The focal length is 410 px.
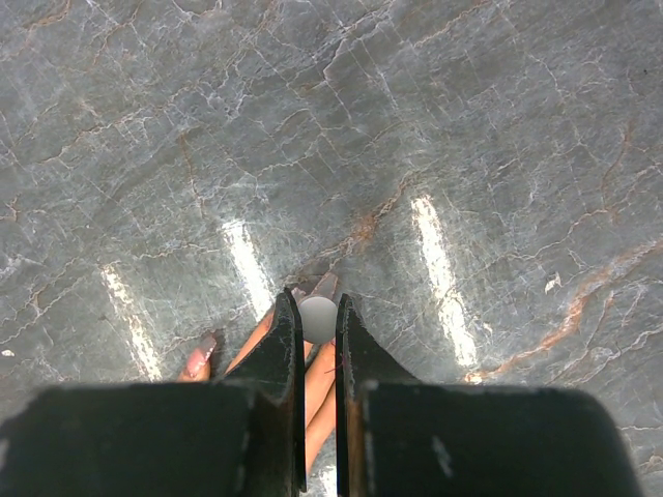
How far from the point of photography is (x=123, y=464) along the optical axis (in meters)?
0.031

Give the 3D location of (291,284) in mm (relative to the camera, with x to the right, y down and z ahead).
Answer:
(-20, 18, 213)

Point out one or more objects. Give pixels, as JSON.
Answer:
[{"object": "small white round cap", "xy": [318, 320]}]

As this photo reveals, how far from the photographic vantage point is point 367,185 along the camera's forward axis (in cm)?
19.7

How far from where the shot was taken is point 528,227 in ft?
0.632

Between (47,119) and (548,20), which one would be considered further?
(47,119)

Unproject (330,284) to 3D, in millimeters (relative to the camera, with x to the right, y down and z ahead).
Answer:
(1, 16, 193)

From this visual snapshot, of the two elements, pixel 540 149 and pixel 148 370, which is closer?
pixel 540 149

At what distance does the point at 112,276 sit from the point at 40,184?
62 mm

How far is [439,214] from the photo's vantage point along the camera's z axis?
0.643 feet

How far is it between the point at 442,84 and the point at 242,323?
6.18 inches

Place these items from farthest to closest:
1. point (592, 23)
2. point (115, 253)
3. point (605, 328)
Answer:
point (115, 253) > point (605, 328) > point (592, 23)

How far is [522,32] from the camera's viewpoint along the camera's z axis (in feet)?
0.568

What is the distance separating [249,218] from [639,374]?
214mm

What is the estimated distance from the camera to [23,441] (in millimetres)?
32

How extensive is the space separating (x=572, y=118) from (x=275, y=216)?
0.145 metres

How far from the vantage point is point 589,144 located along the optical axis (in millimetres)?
181

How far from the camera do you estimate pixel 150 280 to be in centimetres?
22.2
